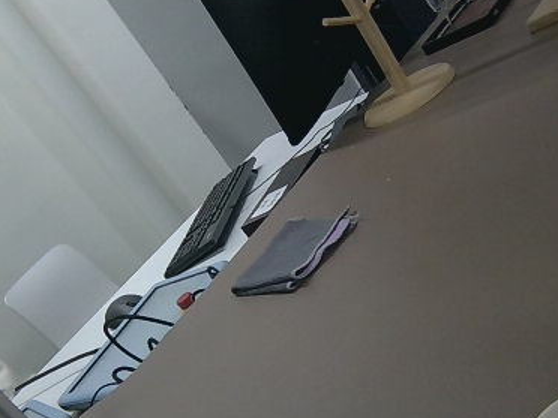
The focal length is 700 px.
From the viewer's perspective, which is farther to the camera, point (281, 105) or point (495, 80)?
point (281, 105)

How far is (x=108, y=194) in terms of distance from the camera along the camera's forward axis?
289.9 centimetres

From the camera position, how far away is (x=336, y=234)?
75.0 cm

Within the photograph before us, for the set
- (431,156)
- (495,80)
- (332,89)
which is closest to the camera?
(431,156)

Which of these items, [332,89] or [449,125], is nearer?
[449,125]

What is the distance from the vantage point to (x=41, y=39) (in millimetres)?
2680

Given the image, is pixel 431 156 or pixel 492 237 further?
pixel 431 156

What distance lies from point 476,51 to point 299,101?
281 millimetres

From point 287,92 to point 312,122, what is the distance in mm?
66

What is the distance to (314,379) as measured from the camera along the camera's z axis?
54.0 centimetres

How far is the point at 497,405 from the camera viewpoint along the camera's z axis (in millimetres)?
392

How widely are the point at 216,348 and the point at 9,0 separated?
7.548ft

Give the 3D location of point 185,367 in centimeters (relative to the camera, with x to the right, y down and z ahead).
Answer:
(-9.7, 16.4, 71.3)

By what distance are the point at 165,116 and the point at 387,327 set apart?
218.3cm

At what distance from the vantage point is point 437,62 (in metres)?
1.118

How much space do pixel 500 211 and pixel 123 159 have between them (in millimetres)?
2400

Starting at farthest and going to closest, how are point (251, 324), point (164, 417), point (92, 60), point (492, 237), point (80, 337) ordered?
point (92, 60) > point (80, 337) > point (251, 324) > point (164, 417) > point (492, 237)

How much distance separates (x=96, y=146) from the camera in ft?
9.274

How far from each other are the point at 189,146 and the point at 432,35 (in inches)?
61.15

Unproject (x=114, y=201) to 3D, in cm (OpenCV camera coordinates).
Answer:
(-67.1, -2.8, 290.7)

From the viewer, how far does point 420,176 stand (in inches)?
30.13

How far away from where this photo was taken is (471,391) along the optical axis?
0.415 m

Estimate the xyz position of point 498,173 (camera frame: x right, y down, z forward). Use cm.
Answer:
(20.6, -3.4, 65.2)
